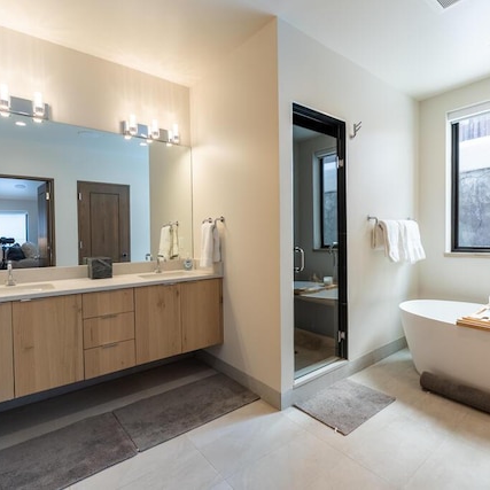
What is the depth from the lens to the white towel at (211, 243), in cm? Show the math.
Edge pixels: (210, 220), (210, 267)
Physical size across the view ≈ 40.9 cm
Apparent size = 267 − 220 = 47 px
Focal length ≈ 320 px
Distance = focal length × physical size / apparent size = 320 × 40.9 / 47 = 278.5 cm
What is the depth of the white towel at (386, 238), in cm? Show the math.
Edge pixels: (389, 219), (391, 261)
Physical size across the view ≈ 38.5 cm
Apparent size = √((391 − 389)² + (261 − 219)²) = 42 px
Distance = focal length × physical size / apparent size = 320 × 38.5 / 42 = 293.3 cm
